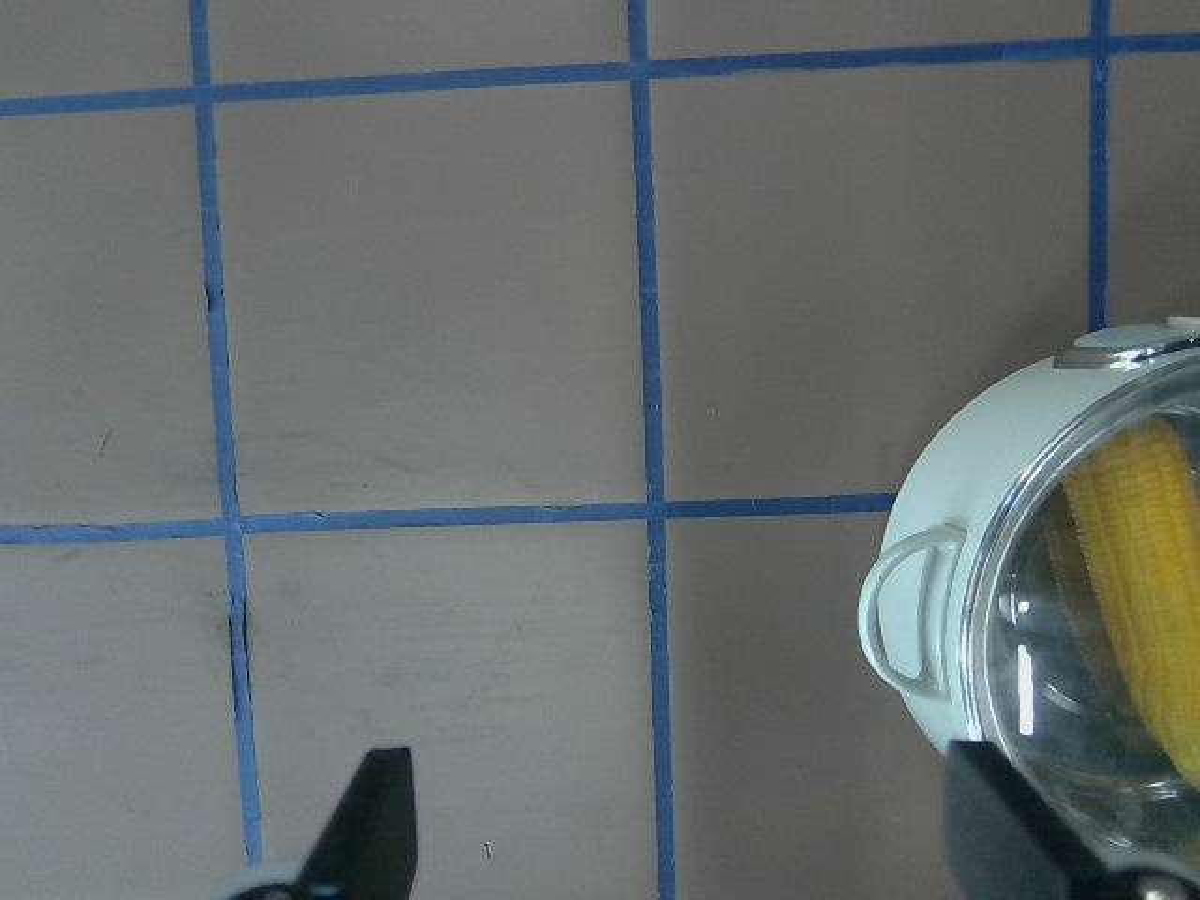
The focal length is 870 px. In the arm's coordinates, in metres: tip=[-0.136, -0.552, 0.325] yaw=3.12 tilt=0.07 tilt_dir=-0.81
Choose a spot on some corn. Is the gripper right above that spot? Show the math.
Corn: pixel (1131, 495)
Where the gripper would land: (655, 522)
Offset right in the picture ≈ 0.208 m
Offset up in the picture ≈ 0.024 m
Picture right, in the arm's axes = (cos(yaw), sin(yaw)) = (cos(3.12), sin(3.12)) = (-1.000, 0.022)
Picture up, in the arm's axes = (-sin(yaw), cos(yaw)) = (-0.022, -1.000)
Move = offset right × picture right + offset up × picture up = 0.208 × (-1.000, 0.022) + 0.024 × (-0.022, -1.000) = (-0.209, -0.019) m
Goal = tip + move = (-0.136, -0.552) + (-0.209, -0.019) = (-0.345, -0.571) m
Distance to move = √((-0.209)² + (-0.019)²) = 0.210 m
Lined up (within 0.02 m)? 0.210 ≥ 0.02, so no
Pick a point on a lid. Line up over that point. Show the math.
Lid: pixel (1080, 645)
Where the gripper would land: (655, 522)
Offset right in the picture ≈ 0.215 m
Offset up in the picture ≈ -0.057 m
Picture right, in the arm's axes = (cos(yaw), sin(yaw)) = (cos(3.12), sin(3.12)) = (-1.000, 0.022)
Picture up, in the arm's axes = (-sin(yaw), cos(yaw)) = (-0.022, -1.000)
Move = offset right × picture right + offset up × picture up = 0.215 × (-1.000, 0.022) + (-0.057) × (-0.022, -1.000) = (-0.214, 0.062) m
Goal = tip + move = (-0.136, -0.552) + (-0.214, 0.062) = (-0.350, -0.490) m
Distance to move = √((-0.214)² + 0.062²) = 0.223 m
Lined up before moving (within 0.02 m)? 0.223 ≥ 0.02, so no
